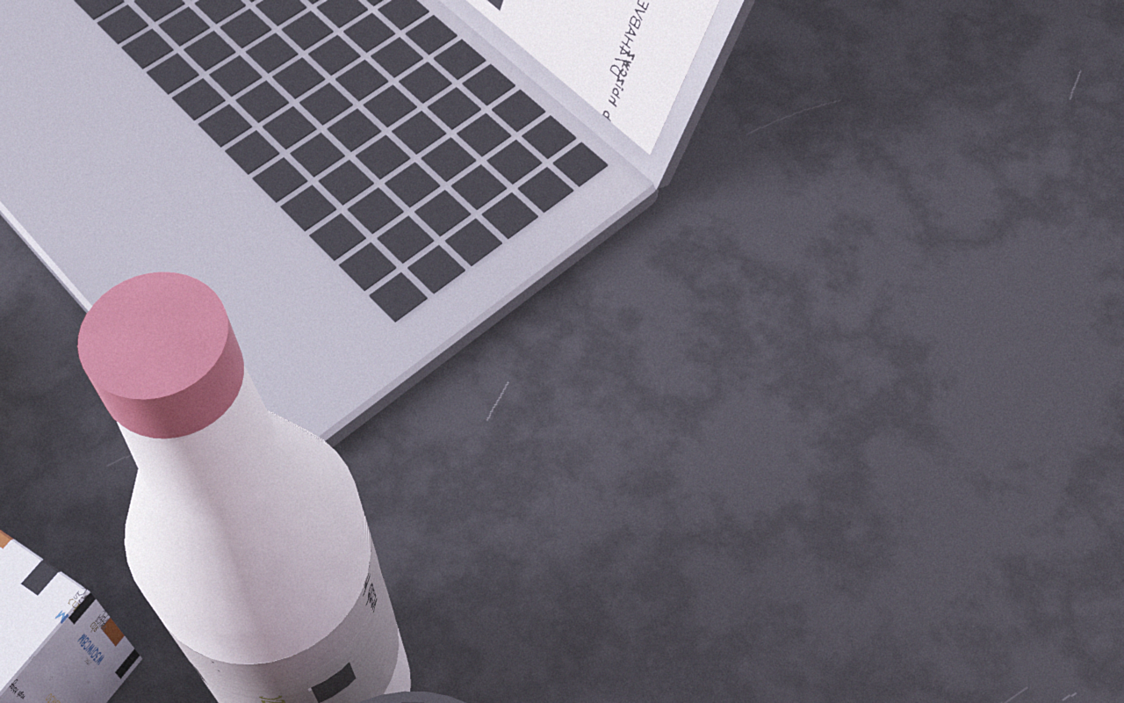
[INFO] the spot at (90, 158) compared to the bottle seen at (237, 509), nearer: The bottle seen at (237, 509)
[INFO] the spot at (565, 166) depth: 0.59 m
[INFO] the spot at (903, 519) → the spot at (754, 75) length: 0.21 m
